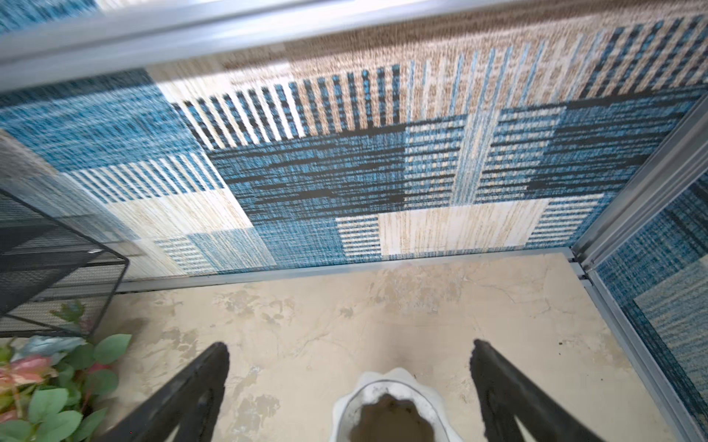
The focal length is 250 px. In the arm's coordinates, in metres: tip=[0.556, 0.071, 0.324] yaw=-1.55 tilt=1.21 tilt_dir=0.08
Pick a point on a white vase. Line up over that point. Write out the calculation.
White vase: pixel (387, 386)
Where the gripper would land: (370, 396)
Offset right in the image ≈ 0.010 m
Offset up in the image ≈ 0.004 m
Image right, in the arm's axes = (cos(yaw), sin(yaw)) = (cos(-1.55), sin(-1.55)) = (0.021, -1.000)
Image up, in the arm's axes = (-sin(yaw), cos(yaw)) = (1.000, 0.021)
Move = offset right × image right + offset up × image up = 0.010 × (0.021, -1.000) + 0.004 × (1.000, 0.021) = (0.004, -0.010) m
Goal = tip + move = (0.556, 0.071) + (0.004, -0.010) = (0.560, 0.061) m
Distance to move = √(0.004² + (-0.010)²) = 0.011 m
Lined up before the move (within 0.02 m)? 0.011 < 0.02, so yes
